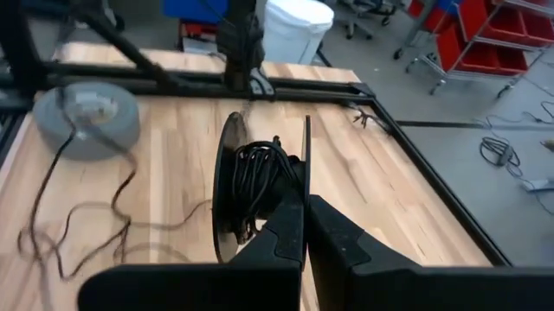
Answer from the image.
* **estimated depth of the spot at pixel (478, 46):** 2.8 m
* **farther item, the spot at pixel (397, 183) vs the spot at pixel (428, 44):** The spot at pixel (428, 44)
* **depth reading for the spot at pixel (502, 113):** 3.0 m
